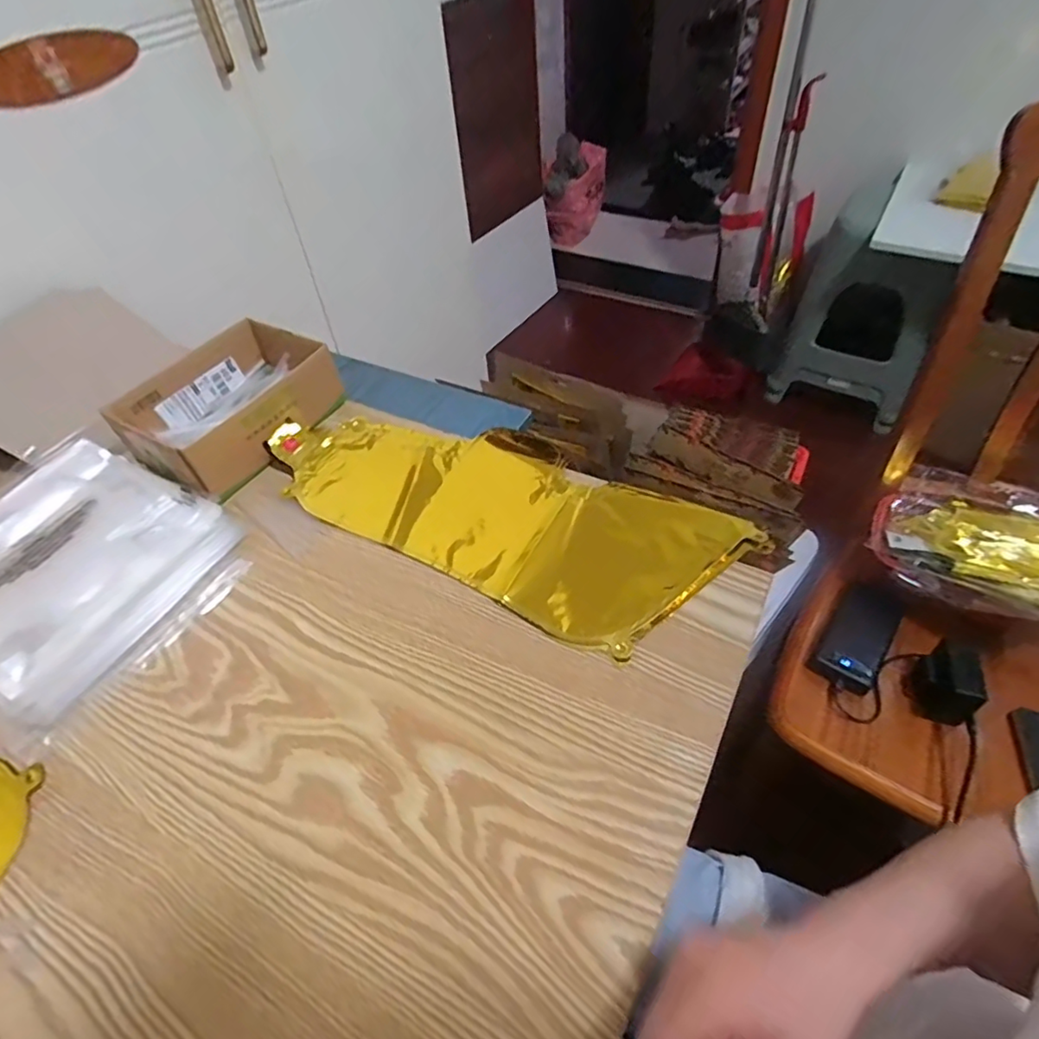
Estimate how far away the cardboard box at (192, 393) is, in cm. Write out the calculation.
Opposite edges: (146, 467), (327, 347)
Real span ≈ 22.3 cm
Apparent span = √((327 - 146)² + (467 - 347)²) = 217 px
Focal length ≈ 590 px
Depth = focal length × real span / apparent span = 590 × 22.3 / 217 = 60.6 cm
